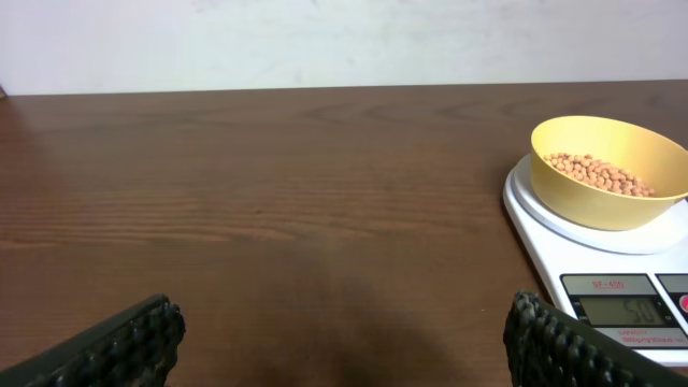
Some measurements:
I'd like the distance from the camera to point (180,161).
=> Approximately 42.1 centimeters.
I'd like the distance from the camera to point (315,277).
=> Approximately 28.4 centimeters.
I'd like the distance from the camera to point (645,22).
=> Approximately 55.9 centimeters.
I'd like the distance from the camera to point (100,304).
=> Approximately 26.7 centimeters.
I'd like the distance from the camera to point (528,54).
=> Approximately 57.9 centimeters.
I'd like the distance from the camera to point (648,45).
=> Approximately 58.4 centimeters.
